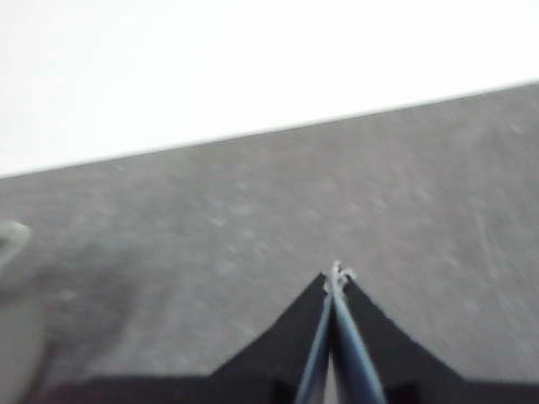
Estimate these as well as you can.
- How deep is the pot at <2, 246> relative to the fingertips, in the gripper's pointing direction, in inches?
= 6.8
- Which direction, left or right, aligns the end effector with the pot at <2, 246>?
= left
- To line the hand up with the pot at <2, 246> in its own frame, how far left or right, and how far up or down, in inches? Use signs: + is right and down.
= -8.6, 3.1
